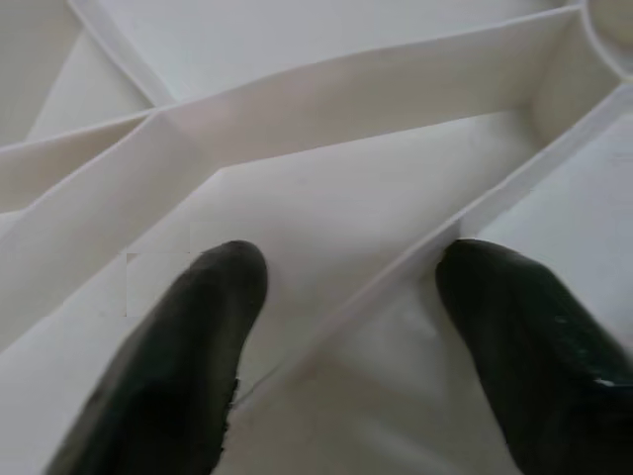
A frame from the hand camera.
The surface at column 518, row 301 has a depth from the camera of 6.8 centimeters.
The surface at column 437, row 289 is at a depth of 9.6 centimeters.
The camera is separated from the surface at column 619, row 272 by 9.2 centimeters.
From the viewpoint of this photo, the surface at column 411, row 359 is 9.5 centimeters away.
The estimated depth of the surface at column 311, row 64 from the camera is 10.0 centimeters.
